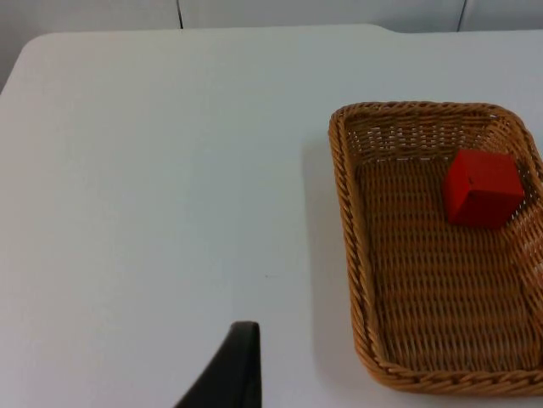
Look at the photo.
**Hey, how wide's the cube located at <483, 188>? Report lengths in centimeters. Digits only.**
7.2

